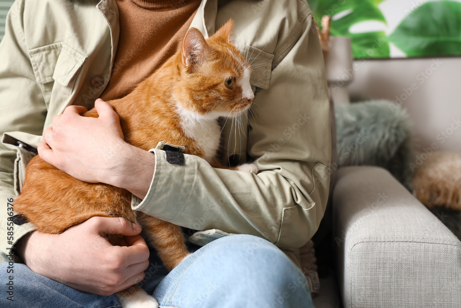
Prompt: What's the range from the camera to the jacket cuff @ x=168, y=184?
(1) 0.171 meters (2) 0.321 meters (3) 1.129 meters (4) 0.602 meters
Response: (4) 0.602 meters

